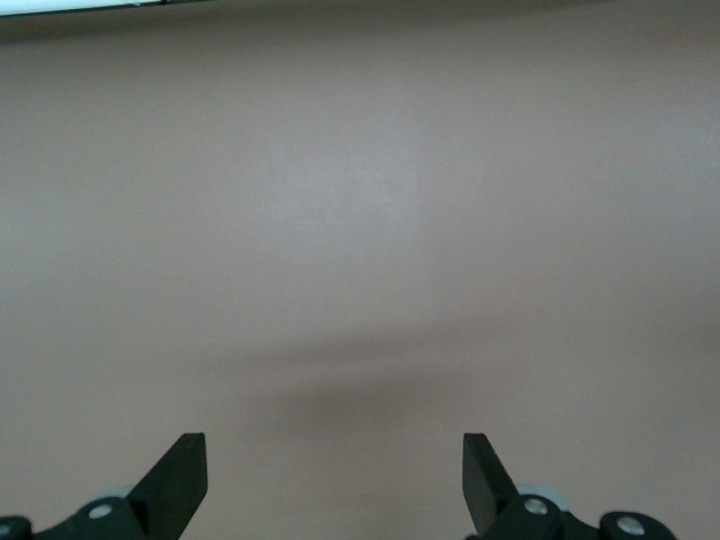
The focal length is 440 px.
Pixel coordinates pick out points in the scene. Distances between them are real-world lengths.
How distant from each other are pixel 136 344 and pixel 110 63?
36.9 centimetres

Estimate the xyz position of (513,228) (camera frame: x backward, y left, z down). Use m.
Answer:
(-0.583, -0.201, -0.062)

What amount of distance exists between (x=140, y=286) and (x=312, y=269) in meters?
0.231

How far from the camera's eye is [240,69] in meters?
0.563

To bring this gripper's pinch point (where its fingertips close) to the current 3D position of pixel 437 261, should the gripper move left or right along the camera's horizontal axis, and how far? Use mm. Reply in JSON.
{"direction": "right", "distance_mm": 109}

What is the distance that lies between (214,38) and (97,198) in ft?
0.849

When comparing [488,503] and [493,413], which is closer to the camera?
[488,503]

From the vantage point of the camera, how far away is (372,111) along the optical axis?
1.868ft

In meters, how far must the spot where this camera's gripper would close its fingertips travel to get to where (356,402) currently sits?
0.444

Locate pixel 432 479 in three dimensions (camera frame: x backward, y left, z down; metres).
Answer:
(-0.600, -0.096, 0.283)

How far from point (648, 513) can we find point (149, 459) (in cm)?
69.7

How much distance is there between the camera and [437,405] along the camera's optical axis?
59.6cm

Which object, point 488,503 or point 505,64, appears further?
point 505,64

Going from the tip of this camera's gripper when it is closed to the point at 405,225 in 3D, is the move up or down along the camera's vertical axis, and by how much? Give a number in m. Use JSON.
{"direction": "up", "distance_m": 0.128}

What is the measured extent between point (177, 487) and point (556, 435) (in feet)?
1.946

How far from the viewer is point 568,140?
57.5 cm

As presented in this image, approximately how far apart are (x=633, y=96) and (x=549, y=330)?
33.0cm

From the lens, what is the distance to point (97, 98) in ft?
1.841

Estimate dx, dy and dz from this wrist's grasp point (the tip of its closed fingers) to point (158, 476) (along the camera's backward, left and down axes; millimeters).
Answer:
(43, 47, -6)

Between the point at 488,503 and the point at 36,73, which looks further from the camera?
the point at 36,73

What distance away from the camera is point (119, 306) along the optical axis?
579mm

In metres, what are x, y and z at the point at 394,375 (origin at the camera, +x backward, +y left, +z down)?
(-0.593, -0.042, 0.136)

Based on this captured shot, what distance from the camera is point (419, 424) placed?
597 millimetres

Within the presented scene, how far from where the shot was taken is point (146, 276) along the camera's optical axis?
577 mm

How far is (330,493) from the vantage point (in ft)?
1.965
